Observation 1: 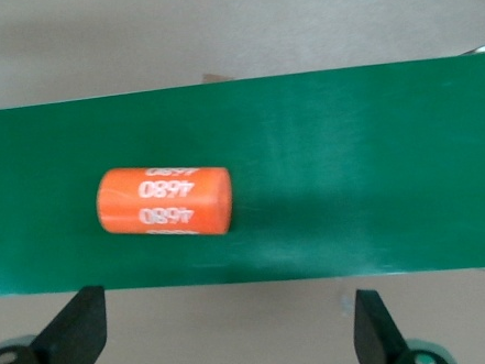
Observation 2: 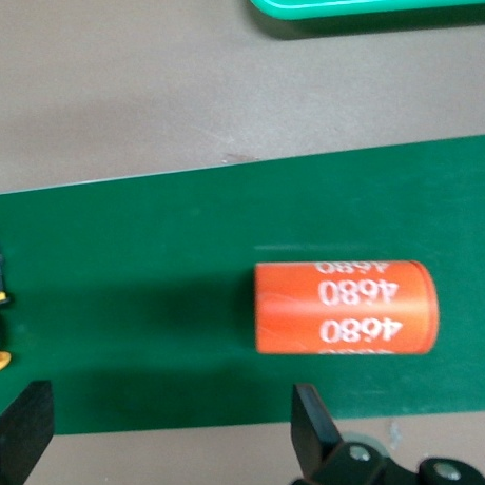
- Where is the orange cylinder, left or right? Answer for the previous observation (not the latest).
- left
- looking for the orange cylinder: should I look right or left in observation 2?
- right
